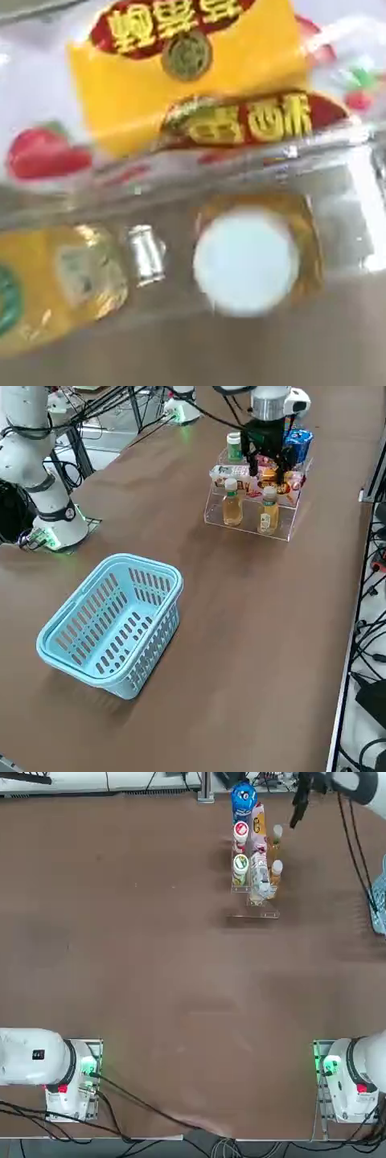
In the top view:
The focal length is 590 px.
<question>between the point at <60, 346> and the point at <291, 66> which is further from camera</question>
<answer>The point at <60, 346>.</answer>
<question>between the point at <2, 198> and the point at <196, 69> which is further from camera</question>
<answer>The point at <2, 198>.</answer>
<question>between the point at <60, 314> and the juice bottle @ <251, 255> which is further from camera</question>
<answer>The point at <60, 314>.</answer>
